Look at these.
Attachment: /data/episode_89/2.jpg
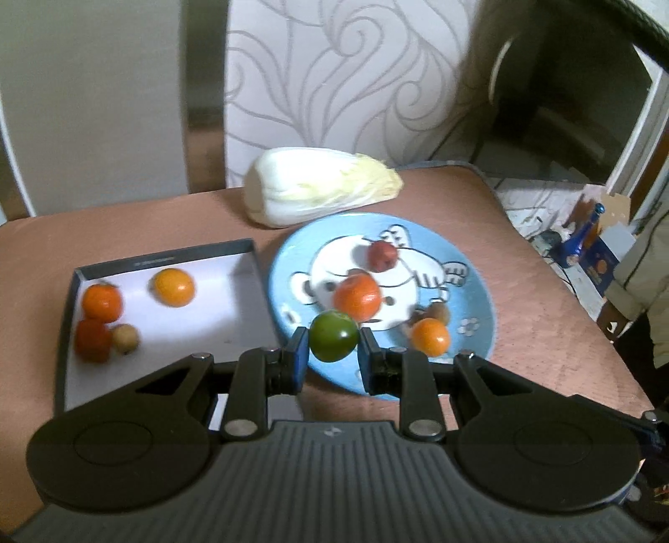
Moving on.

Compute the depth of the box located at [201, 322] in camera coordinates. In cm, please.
23.4 cm
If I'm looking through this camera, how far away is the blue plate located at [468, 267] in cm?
29.2 cm
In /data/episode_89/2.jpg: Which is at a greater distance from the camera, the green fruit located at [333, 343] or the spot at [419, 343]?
the spot at [419, 343]
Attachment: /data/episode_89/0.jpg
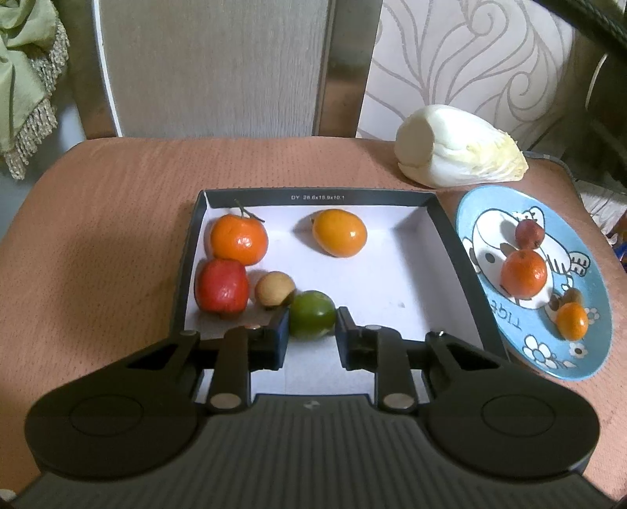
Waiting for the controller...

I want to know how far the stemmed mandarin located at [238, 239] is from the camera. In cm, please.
17.0 cm
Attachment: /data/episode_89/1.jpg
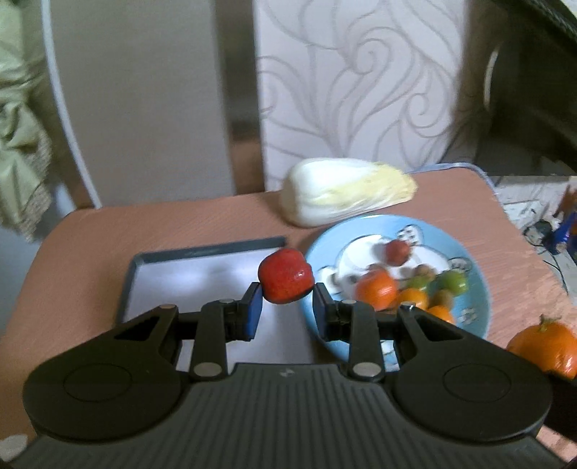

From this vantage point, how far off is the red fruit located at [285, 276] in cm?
14.0 cm
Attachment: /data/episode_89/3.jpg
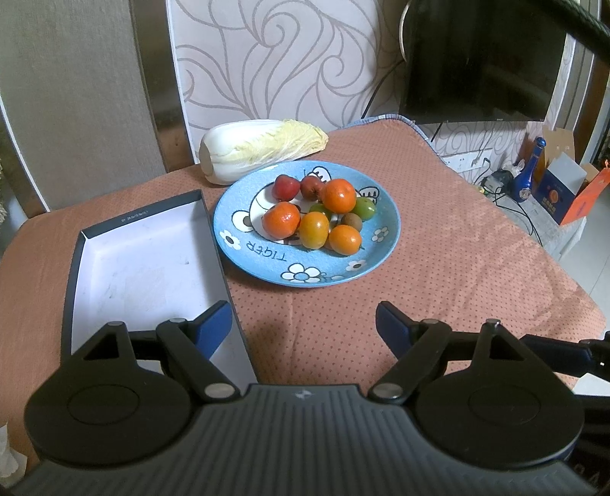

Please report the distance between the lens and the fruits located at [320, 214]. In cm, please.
28.8 cm
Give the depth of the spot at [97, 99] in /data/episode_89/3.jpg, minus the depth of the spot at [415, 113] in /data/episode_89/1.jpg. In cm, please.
-13.6 cm
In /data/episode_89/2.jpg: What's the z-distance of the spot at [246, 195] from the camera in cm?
31.6 cm
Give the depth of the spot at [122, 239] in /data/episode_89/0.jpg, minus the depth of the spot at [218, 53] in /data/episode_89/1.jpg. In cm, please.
-10.4 cm
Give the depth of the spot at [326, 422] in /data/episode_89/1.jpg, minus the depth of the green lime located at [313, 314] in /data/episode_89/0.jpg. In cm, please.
-9.5 cm
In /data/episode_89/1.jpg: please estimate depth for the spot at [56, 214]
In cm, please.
41.5 cm
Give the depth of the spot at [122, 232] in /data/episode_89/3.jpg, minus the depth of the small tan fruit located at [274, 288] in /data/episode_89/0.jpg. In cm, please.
12.9 cm
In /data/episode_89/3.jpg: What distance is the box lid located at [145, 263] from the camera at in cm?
28.2 cm
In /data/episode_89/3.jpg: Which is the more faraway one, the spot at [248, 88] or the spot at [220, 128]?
the spot at [248, 88]
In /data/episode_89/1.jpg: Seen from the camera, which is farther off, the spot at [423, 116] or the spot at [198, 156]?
the spot at [423, 116]
